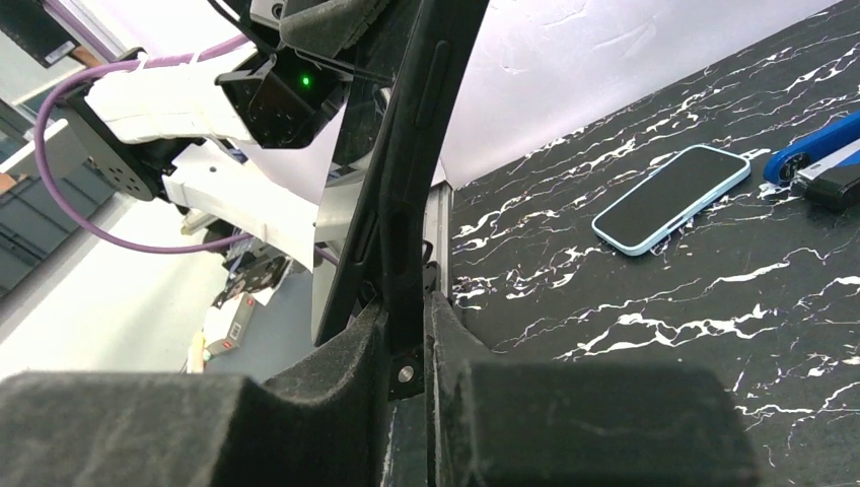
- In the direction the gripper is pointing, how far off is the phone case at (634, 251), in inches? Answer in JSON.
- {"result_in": 7.5}
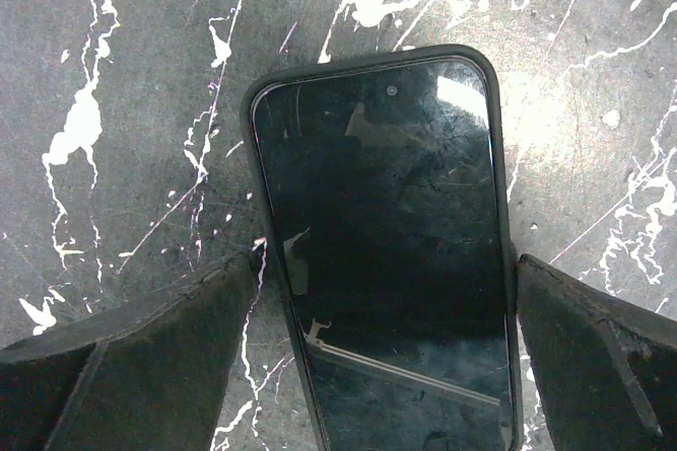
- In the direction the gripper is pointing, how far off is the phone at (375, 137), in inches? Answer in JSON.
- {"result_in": 0.9}
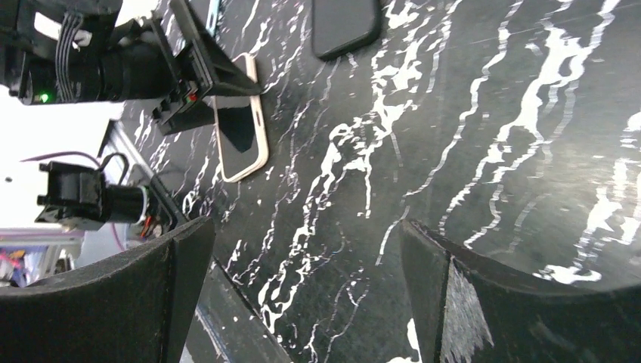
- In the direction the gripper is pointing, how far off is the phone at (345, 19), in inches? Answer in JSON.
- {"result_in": 9.0}
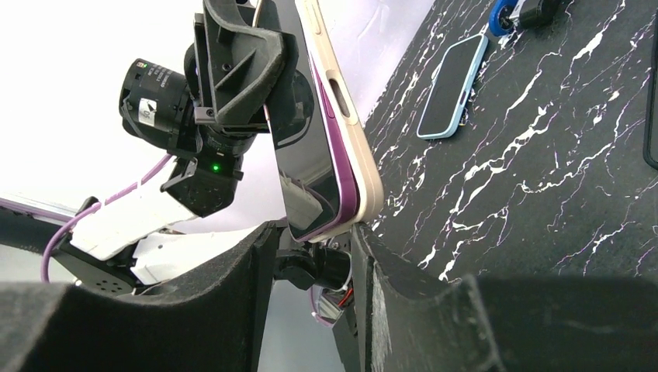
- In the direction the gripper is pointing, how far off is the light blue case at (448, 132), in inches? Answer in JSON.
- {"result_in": 10.1}
